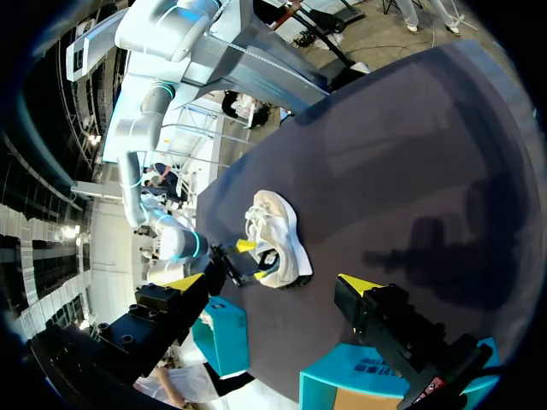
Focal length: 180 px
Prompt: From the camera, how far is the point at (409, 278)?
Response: 239 millimetres

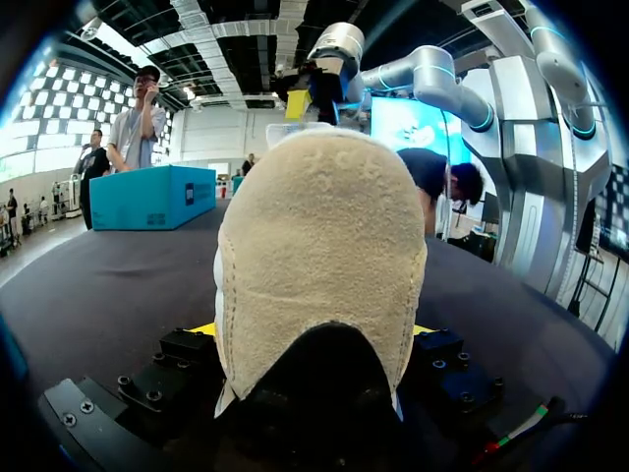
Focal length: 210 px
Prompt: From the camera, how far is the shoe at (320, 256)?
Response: 56 millimetres

